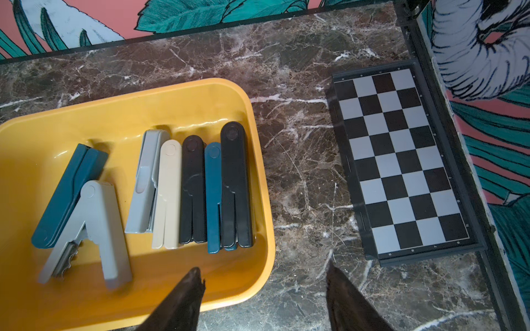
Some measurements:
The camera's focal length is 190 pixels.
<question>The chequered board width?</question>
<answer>~114 mm</answer>
